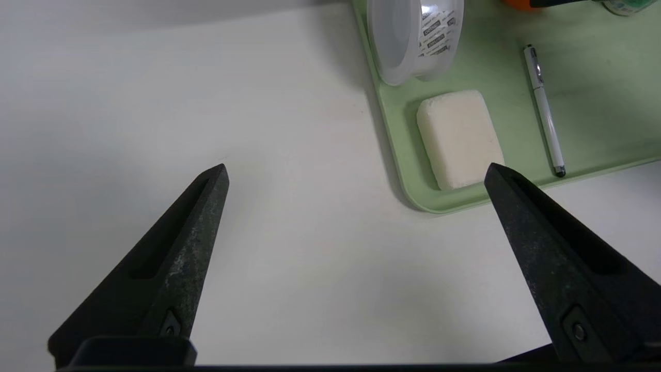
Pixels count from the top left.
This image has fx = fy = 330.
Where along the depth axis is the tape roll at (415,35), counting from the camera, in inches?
Looks like 9.4 inches.
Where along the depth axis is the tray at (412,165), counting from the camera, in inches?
Looks like 12.3 inches.
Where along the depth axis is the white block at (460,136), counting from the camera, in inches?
Looks like 11.6 inches.
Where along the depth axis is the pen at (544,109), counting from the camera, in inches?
Looks like 13.1 inches.
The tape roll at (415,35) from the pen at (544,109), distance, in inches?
Roughly 7.3 inches in a straight line.
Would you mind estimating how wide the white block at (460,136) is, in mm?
64 millimetres, roughly.
